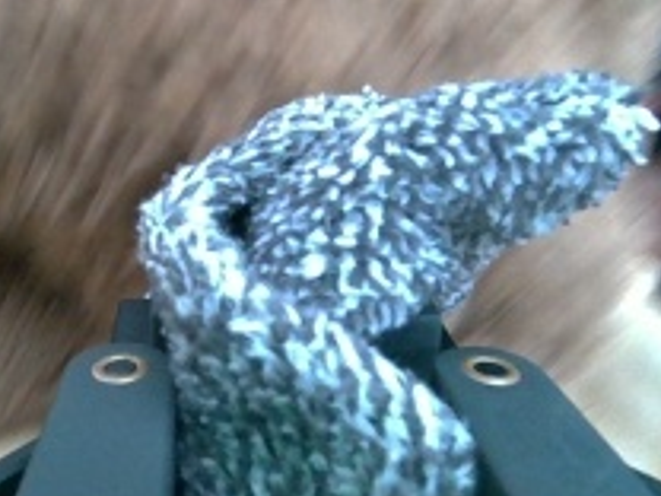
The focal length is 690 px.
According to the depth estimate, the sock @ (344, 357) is 7.0 cm from the camera.
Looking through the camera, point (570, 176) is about 9.1 cm away.
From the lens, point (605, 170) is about 9.3 cm away.
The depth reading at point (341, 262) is 7.9 cm.
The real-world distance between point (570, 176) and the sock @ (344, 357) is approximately 4.0 cm.
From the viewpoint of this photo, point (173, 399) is 7.4 cm away.
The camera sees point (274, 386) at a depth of 6.9 cm.
